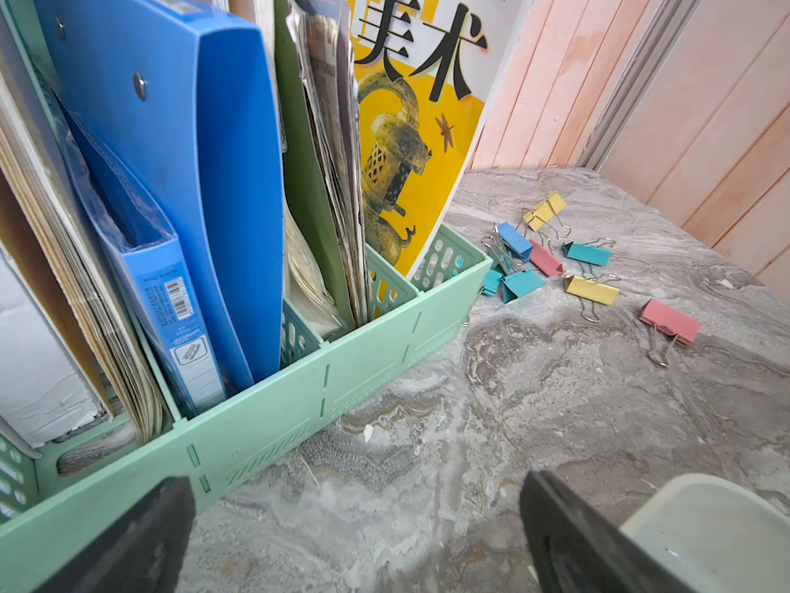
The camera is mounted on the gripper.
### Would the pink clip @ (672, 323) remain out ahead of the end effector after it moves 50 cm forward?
no

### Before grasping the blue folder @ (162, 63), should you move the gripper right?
no

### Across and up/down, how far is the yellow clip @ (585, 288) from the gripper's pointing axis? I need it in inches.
10.3 in to the right and 3.7 in down

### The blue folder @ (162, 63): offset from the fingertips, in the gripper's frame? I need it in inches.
2.2 in to the left, 3.8 in up and 2.3 in forward

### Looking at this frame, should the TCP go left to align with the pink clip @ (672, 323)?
no

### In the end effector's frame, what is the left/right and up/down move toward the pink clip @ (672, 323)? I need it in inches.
13.5 in to the right and 4.5 in down

